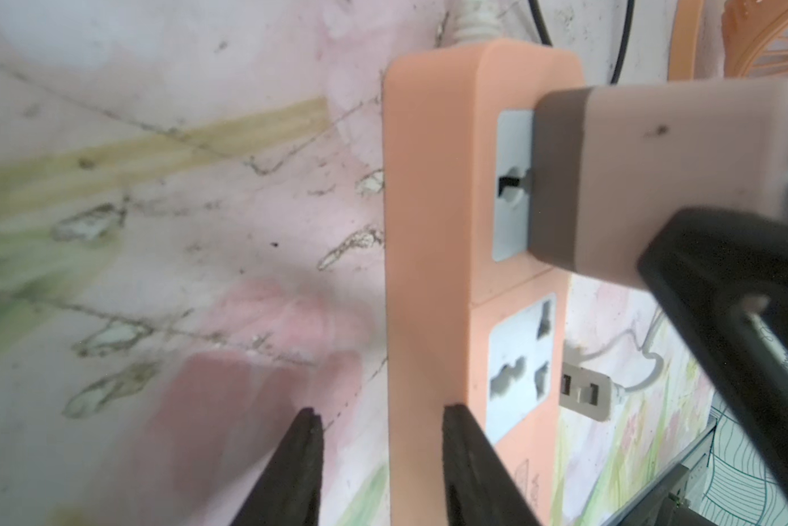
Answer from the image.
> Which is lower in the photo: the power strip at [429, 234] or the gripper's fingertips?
the gripper's fingertips
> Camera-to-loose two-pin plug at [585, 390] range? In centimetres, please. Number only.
17.8
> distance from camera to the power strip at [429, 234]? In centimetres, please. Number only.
9.6
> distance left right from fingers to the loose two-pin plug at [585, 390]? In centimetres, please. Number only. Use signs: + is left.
-9.5
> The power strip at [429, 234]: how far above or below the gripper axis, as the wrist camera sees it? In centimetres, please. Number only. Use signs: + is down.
-4.0
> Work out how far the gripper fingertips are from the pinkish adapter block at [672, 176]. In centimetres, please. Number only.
8.2
